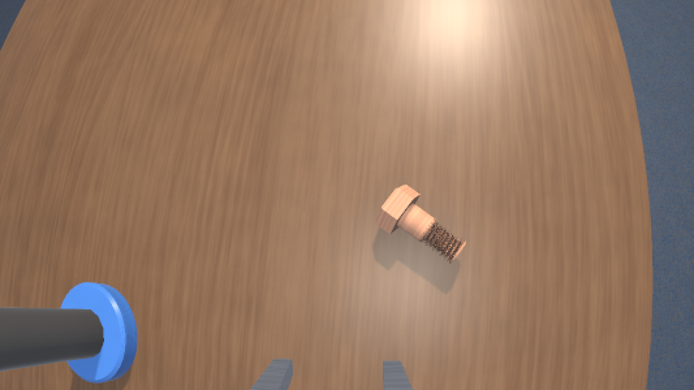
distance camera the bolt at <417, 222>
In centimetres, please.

~26.4 centimetres

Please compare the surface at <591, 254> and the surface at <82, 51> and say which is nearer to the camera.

the surface at <591, 254>

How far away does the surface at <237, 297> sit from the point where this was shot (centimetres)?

~29.4 centimetres

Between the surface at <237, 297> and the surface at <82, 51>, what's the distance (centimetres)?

~37.0 centimetres

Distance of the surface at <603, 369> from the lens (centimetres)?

~23.9 centimetres

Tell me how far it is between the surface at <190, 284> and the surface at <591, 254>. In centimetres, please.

~31.9 centimetres

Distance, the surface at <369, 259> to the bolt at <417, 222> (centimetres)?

~4.8 centimetres

